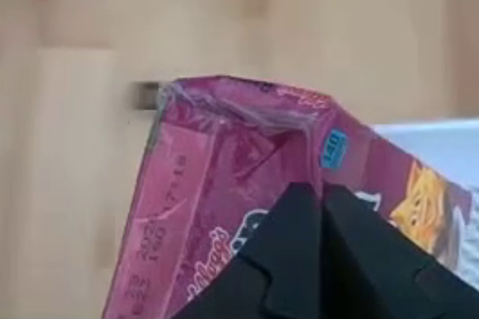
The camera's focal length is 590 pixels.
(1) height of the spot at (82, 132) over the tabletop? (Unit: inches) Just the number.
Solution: 0.0
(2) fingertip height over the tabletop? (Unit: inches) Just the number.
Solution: 8.7
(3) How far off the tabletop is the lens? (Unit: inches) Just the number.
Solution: 13.0
